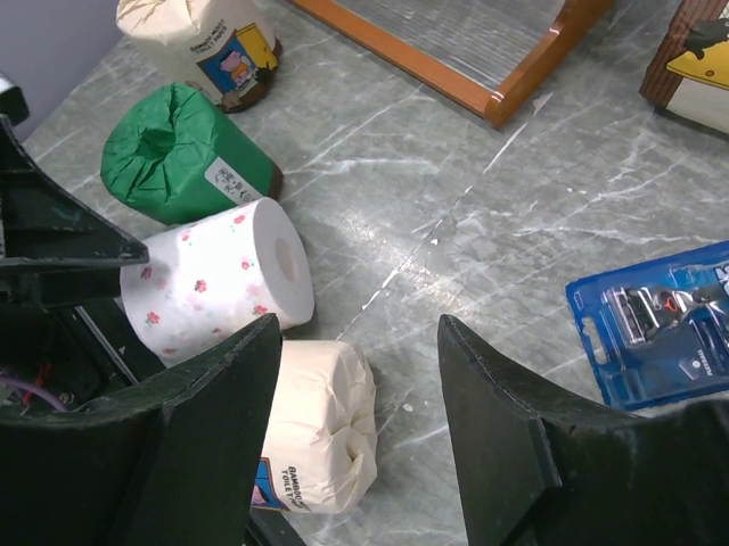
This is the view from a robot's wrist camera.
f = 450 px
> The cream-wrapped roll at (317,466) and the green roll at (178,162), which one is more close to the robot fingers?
That would be the cream-wrapped roll.
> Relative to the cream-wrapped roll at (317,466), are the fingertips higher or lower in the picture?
In the picture, the fingertips appear higher than the cream-wrapped roll at (317,466).
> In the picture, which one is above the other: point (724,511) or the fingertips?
In the picture, the fingertips are above point (724,511).
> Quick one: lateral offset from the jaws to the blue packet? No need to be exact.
Maybe 21 cm right.
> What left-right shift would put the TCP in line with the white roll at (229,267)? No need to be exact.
That's 10 cm left.
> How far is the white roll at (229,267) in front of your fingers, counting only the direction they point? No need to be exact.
The white roll at (229,267): 12 cm.
